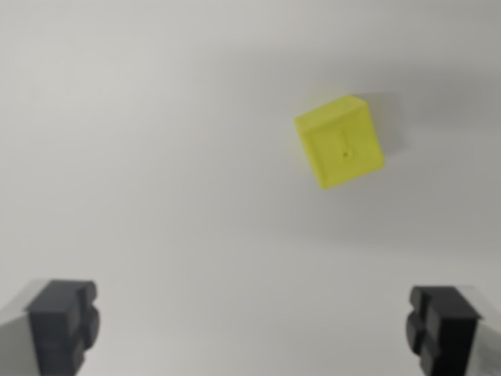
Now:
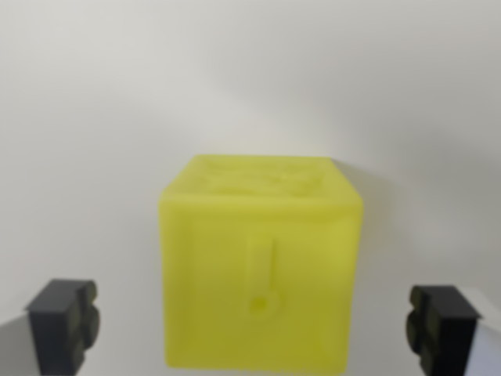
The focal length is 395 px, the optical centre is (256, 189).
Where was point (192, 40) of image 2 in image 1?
[278, 73]
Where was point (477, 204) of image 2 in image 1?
[423, 83]
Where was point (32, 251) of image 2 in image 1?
[246, 187]
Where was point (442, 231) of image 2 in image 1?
[413, 102]
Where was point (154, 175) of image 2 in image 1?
[282, 133]
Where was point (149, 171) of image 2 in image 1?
[280, 133]
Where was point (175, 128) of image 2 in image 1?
[284, 110]
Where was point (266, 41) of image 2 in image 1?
[306, 59]
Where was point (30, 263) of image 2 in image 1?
[246, 193]
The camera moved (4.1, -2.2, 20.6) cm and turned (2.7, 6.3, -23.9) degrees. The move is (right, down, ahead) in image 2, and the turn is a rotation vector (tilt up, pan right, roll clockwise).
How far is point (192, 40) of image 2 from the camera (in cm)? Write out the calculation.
Same point in image 1: (278, 73)
Lens distortion: small
Corrected for the turn = (278, 73) rotated by (-2.7, -6.3, 23.9) degrees = (276, 103)
Parallax in x = 276 - 192 = 84 px
Pixels from centre = 276 - 256 = 20 px
Depth = (focal length * move right - pixels from centre * move ahead) / parallax = (395 * 4.1 - 20 * 20.6) / 84 = (1619.5 - 412) / 84 = 1207.5 / 84 = 14.4 cm
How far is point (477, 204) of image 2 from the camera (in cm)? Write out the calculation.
Same point in image 1: (423, 83)
Lens distortion: small
Corrected for the turn = (423, 83) rotated by (-2.7, -6.3, 23.9) degrees = (397, 170)
Parallax in x = 397 - 477 = -80 px
Pixels from centre = 397 - 256 = 141 px
Depth = (focal length * move right - pixels from centre * move ahead) / parallax = (395 * 4.1 - 141 * 20.6) / (-80) = (1619.5 - 2904.6) / (-80) = -1285.1 / (-80) = 16.1 cm
